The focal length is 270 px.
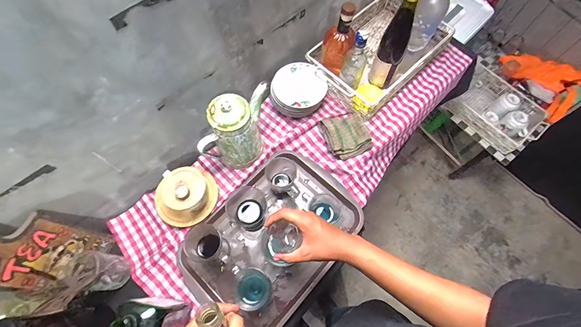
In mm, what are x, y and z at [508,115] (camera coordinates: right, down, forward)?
(926, -203, 1165)

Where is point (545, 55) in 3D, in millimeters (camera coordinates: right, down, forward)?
(1251, -528, 1343)

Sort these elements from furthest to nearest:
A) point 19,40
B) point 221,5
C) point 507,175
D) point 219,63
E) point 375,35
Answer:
point 507,175 → point 375,35 → point 219,63 → point 221,5 → point 19,40

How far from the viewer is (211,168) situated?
77.0 cm

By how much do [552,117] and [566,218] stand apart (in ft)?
2.21

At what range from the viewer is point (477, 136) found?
1.22 meters

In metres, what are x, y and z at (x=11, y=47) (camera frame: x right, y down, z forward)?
(-0.337, -0.140, 0.331)

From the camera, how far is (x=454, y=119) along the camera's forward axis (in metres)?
1.27

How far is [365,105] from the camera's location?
741 mm

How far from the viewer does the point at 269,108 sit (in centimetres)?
83.0

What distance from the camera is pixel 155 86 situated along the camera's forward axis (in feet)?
1.76

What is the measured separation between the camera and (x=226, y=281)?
66.7 centimetres

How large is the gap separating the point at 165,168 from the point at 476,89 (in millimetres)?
1359

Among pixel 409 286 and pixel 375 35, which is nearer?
pixel 409 286

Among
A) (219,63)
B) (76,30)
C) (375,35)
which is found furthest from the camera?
(375,35)

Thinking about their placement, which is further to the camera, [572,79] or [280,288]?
[572,79]

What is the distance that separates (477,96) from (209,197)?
1283 millimetres

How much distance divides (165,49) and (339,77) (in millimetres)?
467

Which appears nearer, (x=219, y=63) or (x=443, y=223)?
(x=219, y=63)

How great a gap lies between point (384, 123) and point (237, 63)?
1.446 feet

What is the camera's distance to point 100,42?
0.41m

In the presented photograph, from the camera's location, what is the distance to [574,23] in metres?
1.14

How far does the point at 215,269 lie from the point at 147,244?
189 millimetres
